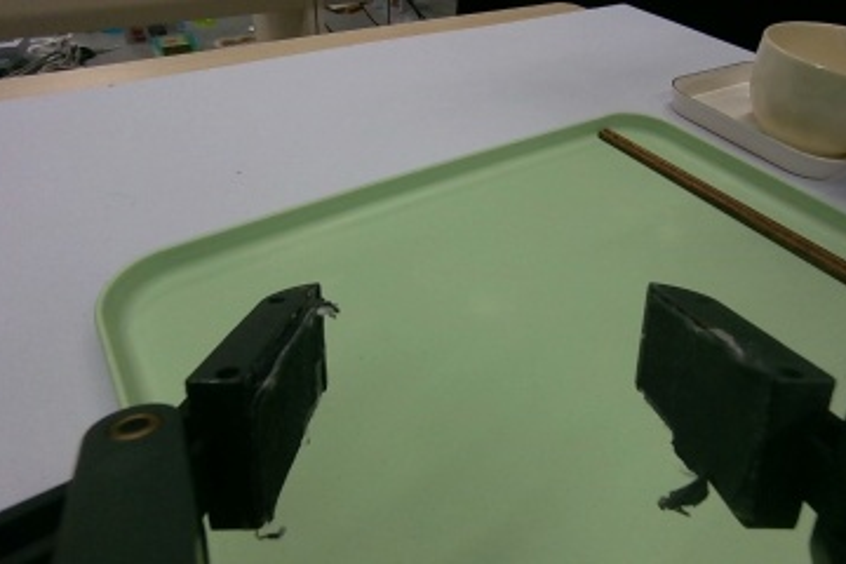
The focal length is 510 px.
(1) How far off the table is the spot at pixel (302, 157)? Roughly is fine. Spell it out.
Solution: Zero millimetres
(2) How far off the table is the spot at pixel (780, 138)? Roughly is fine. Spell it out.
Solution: Sixteen millimetres
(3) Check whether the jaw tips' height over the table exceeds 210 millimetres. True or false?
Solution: False
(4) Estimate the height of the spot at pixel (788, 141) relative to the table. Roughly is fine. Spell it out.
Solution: Sixteen millimetres
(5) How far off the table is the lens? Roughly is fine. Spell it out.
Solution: One hundred seventy-five millimetres
